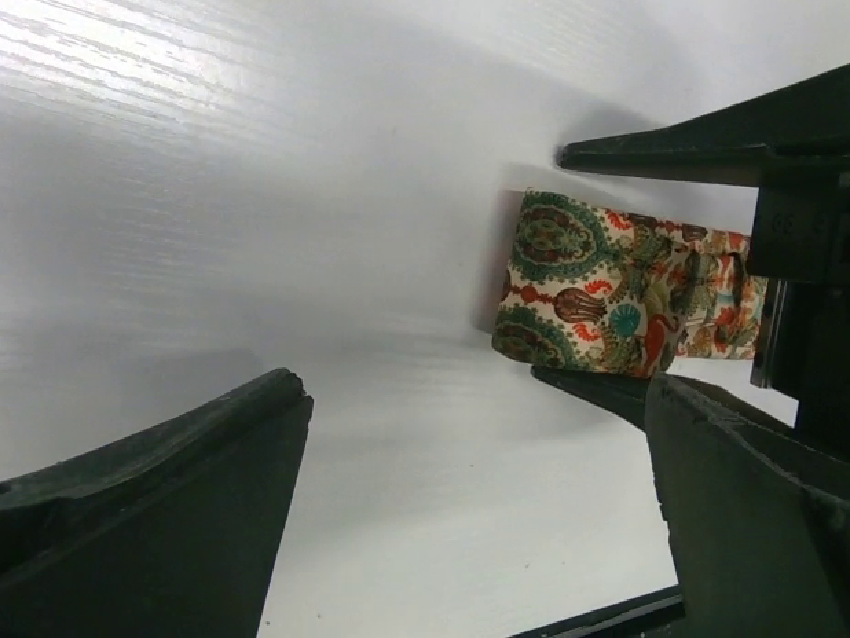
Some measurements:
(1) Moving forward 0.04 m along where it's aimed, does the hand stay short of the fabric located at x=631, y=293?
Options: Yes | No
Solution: Yes
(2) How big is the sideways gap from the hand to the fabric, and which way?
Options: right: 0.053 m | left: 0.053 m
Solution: right: 0.053 m
